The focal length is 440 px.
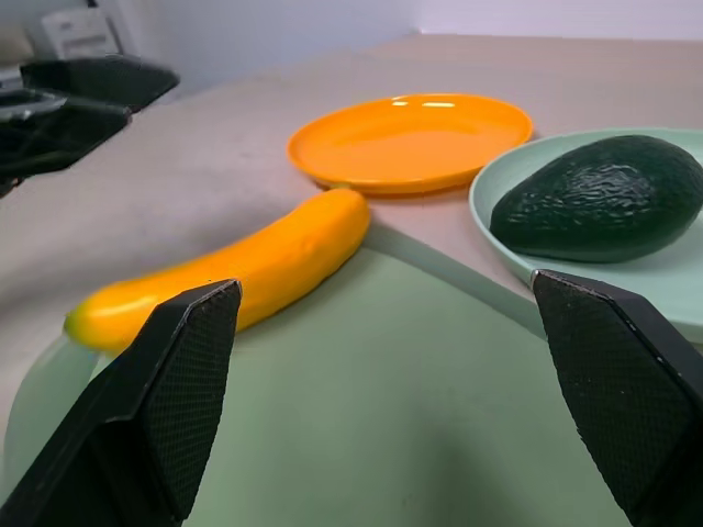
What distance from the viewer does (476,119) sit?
392 mm

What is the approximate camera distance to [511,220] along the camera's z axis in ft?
0.707

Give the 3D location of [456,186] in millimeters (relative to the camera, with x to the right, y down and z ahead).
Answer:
(73, -52, 288)

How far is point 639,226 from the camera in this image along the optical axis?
187 millimetres

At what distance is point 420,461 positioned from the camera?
0.475 ft

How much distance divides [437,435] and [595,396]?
85mm

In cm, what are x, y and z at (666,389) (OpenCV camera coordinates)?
(4.5, 1.8, 6.0)

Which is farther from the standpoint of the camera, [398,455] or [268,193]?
[268,193]

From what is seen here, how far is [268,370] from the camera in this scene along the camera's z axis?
0.187 meters

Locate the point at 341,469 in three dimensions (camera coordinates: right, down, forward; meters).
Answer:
(-0.002, 0.069, 0.145)

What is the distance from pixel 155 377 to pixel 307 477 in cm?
9.9

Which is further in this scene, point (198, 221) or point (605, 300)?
point (198, 221)

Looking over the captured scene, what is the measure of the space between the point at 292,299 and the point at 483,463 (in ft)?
0.372

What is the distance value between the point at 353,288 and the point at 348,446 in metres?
0.089

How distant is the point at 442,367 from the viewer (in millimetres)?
176

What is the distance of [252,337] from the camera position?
0.206m

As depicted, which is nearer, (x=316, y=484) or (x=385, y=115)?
(x=316, y=484)

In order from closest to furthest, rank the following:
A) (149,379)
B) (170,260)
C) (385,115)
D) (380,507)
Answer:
(149,379), (380,507), (170,260), (385,115)

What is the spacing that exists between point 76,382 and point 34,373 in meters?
0.030

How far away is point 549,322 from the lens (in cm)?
9.3

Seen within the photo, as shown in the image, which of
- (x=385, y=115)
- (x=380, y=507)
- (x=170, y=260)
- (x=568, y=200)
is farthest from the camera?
(x=385, y=115)

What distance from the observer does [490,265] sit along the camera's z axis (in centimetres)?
22.0

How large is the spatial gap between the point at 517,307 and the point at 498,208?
62 millimetres
